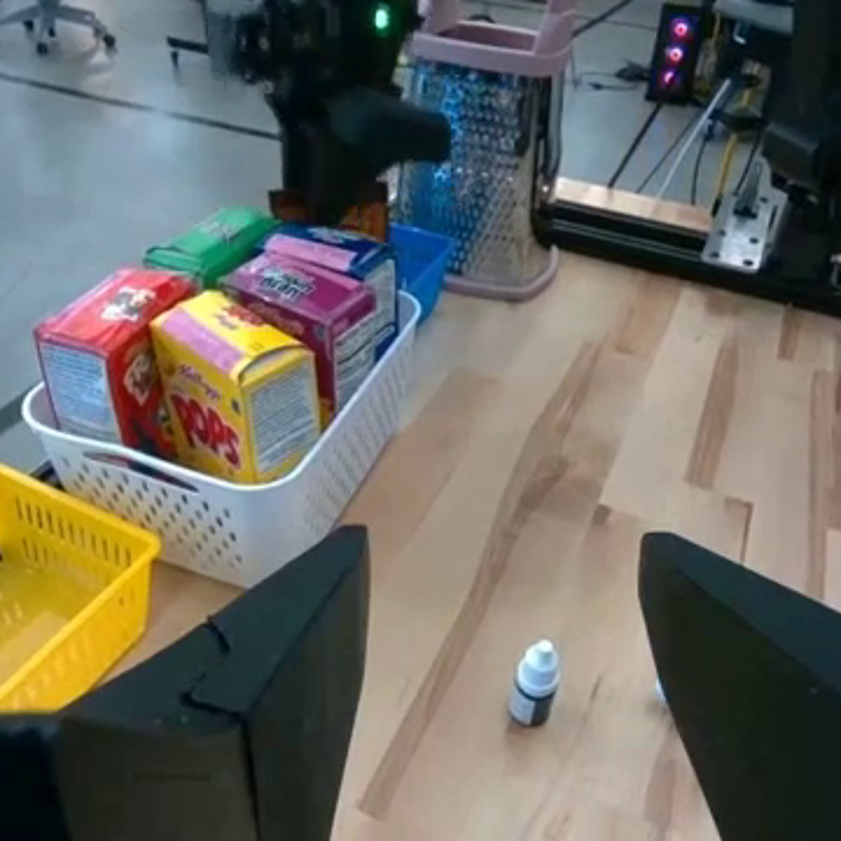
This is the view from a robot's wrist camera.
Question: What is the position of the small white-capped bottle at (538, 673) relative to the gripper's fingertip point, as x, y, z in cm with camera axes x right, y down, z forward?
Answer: [3.2, 8.5, 21.2]

